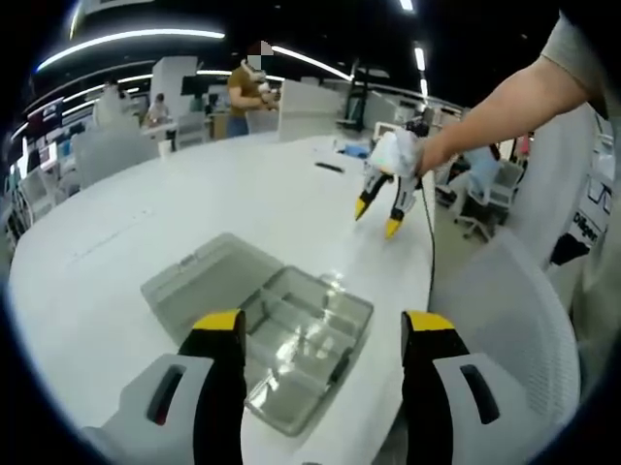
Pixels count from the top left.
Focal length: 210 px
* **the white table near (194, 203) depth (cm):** 42.8
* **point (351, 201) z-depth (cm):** 52.8
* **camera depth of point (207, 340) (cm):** 7.3
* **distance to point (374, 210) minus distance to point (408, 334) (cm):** 41.9
